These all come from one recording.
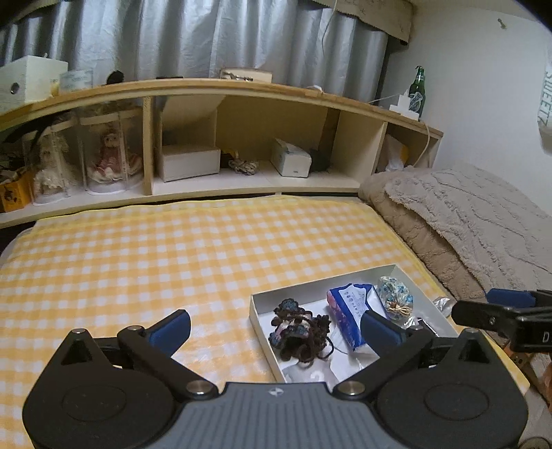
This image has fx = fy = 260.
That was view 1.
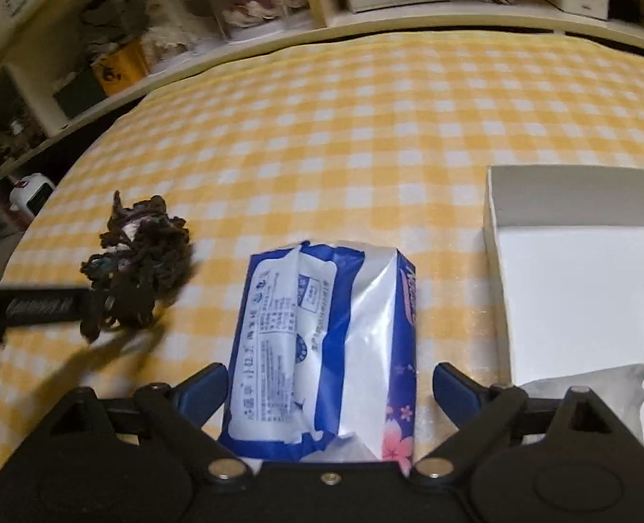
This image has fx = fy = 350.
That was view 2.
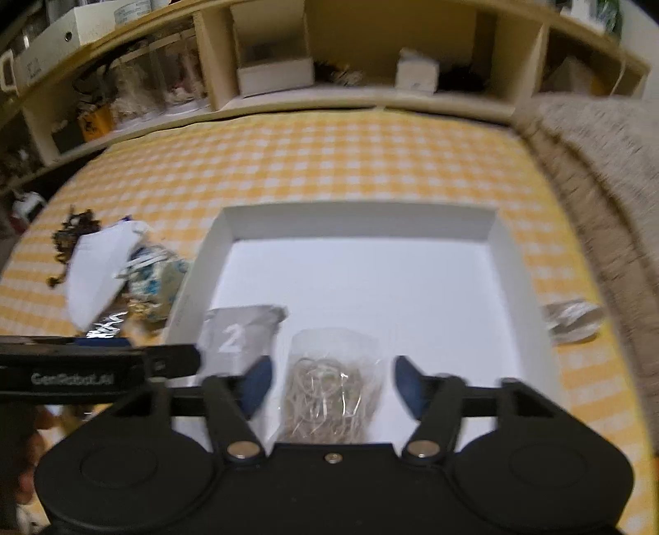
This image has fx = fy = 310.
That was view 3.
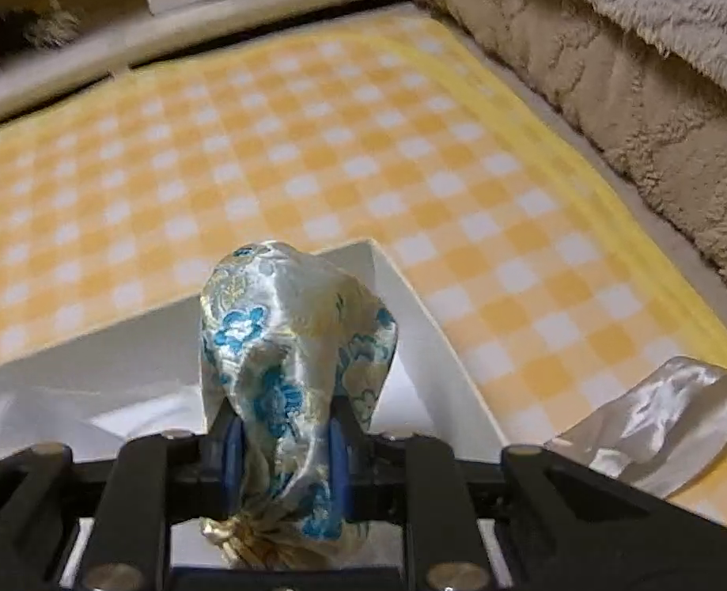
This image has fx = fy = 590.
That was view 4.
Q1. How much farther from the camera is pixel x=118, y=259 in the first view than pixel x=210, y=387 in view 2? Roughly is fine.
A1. 0.32 metres

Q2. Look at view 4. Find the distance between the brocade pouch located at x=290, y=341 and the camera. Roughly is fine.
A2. 0.12 metres

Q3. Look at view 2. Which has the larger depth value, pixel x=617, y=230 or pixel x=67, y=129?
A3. pixel x=67, y=129

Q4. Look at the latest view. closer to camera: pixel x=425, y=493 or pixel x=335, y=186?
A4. pixel x=425, y=493

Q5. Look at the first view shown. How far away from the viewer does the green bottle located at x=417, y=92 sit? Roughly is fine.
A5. 0.80 metres

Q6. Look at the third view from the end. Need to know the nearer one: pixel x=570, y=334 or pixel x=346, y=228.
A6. pixel x=570, y=334

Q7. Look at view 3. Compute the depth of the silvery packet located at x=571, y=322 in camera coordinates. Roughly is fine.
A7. 0.25 metres

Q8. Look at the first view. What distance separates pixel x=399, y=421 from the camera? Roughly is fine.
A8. 0.04 metres

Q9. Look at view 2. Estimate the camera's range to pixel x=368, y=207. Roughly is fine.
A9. 0.25 metres

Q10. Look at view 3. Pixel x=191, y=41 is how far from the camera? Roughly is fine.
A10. 0.47 metres

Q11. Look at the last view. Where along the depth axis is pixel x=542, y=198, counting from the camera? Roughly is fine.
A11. 0.33 metres

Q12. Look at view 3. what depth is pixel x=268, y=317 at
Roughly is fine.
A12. 0.27 metres

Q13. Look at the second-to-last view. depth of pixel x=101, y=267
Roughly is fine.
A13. 0.28 metres

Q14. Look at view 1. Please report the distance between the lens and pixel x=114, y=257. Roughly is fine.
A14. 0.43 metres

